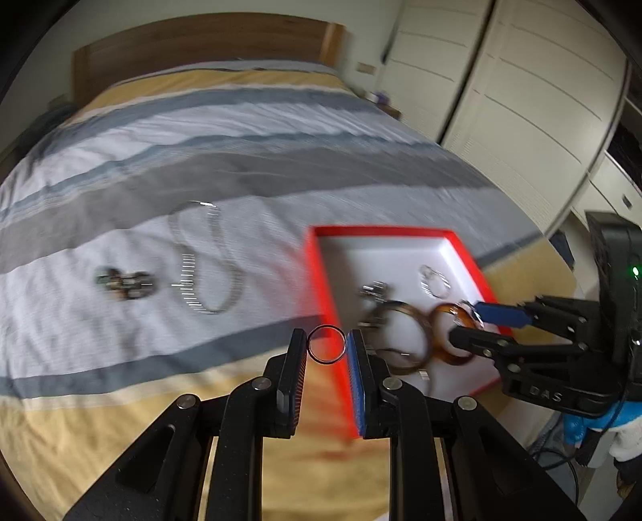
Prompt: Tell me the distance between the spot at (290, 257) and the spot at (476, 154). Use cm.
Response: 148.7

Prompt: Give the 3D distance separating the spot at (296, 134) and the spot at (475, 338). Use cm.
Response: 53.5

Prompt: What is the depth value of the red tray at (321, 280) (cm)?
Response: 21.4

